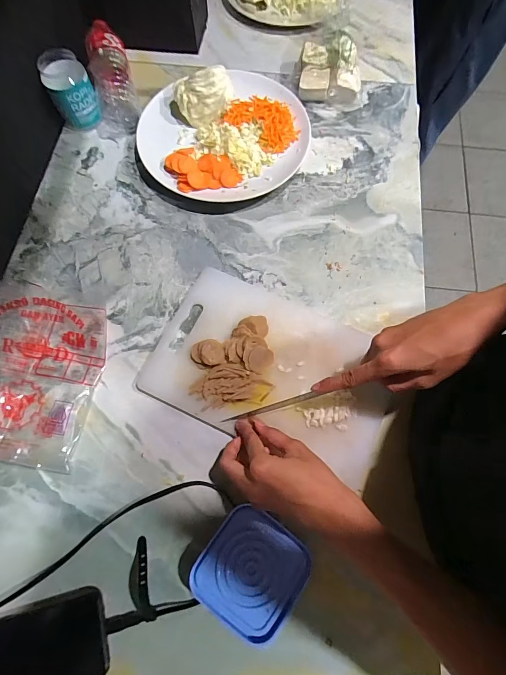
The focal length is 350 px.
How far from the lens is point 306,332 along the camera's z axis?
18.27 inches

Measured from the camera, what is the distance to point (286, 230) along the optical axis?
52.5 centimetres

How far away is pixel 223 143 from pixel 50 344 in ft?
1.261

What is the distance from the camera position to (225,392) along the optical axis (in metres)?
0.434

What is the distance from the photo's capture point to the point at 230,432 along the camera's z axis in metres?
0.427

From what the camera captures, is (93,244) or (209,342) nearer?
(209,342)

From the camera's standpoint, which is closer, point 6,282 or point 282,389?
point 282,389

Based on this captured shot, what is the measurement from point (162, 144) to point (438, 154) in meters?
1.497

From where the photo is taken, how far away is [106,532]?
0.395 m

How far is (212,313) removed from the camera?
478 mm

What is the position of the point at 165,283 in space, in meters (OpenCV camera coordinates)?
(-0.124, -0.077, 0.499)

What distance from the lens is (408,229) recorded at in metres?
0.526

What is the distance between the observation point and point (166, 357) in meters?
0.462

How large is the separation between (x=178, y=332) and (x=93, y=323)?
115 mm

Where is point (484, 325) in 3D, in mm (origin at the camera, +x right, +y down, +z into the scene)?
(211, -10, 321)

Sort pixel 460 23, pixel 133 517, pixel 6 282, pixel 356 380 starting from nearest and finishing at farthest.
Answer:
pixel 356 380 → pixel 133 517 → pixel 6 282 → pixel 460 23

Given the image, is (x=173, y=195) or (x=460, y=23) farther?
(x=460, y=23)

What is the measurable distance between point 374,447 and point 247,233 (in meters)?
0.342

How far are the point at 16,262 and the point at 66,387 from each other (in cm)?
20.7

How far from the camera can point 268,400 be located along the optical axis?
17.18 inches

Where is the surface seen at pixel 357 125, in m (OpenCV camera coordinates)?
(0.175, -0.355, 0.590)

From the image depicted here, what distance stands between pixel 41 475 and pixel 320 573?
334 mm

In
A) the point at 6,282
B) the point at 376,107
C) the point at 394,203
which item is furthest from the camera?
the point at 376,107
